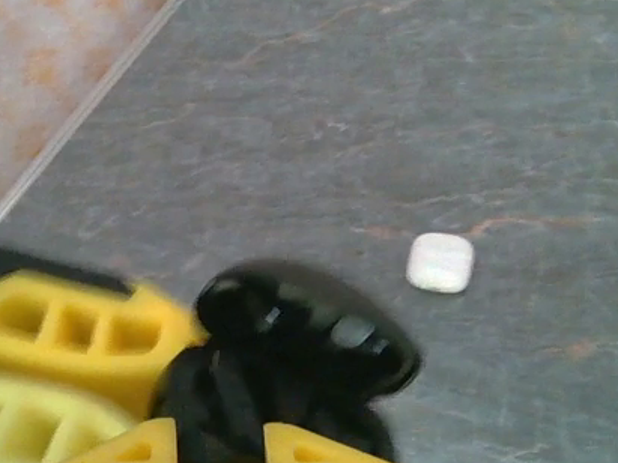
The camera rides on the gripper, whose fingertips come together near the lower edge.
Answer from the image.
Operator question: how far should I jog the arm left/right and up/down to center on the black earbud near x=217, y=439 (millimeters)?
left 2 and up 3
